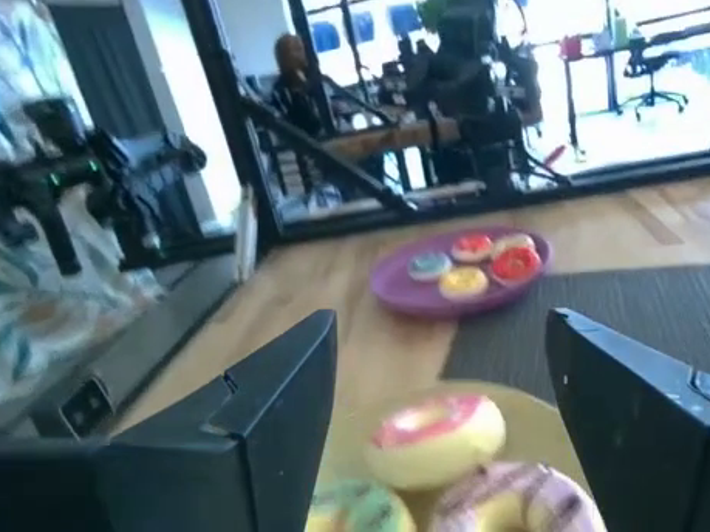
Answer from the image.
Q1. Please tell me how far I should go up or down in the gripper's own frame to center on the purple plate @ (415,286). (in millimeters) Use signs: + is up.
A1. -168

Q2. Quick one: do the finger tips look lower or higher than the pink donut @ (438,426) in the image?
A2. Higher

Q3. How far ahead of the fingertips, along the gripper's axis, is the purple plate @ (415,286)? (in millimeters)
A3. 402

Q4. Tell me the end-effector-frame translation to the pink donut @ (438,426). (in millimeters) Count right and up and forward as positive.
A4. [7, -126, 126]

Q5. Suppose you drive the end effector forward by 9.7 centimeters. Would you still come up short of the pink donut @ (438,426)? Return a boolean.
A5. True

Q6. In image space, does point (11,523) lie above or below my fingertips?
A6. Below

